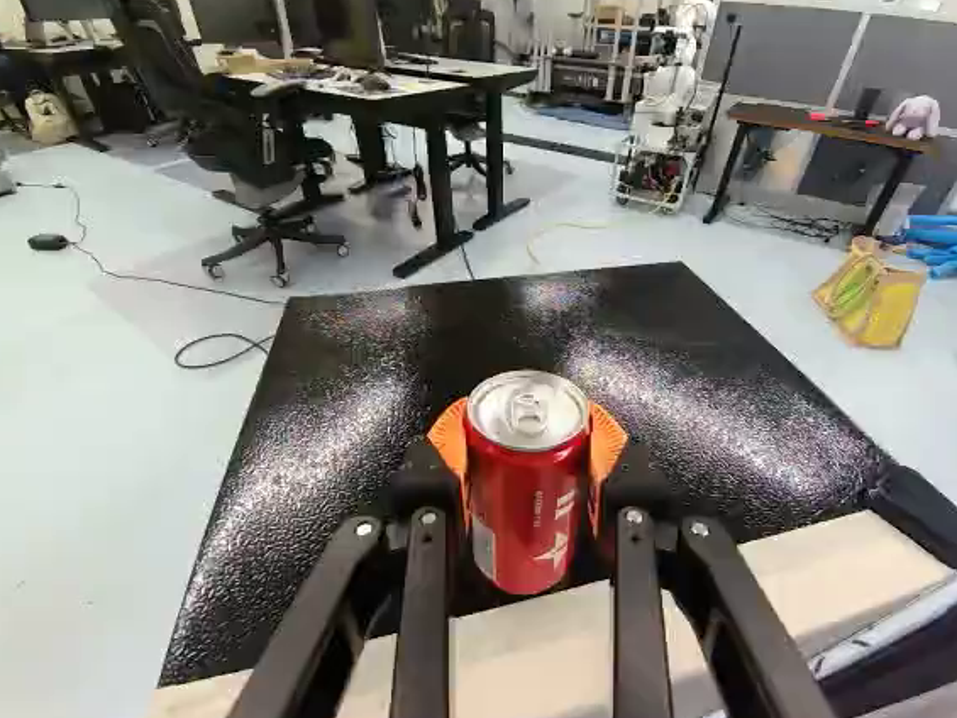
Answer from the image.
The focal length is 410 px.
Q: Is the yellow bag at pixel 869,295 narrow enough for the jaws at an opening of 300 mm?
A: Nope.
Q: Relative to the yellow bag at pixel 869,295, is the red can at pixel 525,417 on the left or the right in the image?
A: left
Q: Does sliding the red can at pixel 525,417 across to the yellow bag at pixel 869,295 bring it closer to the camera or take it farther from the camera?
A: farther
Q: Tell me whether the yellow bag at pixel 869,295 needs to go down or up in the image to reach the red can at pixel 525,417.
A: down
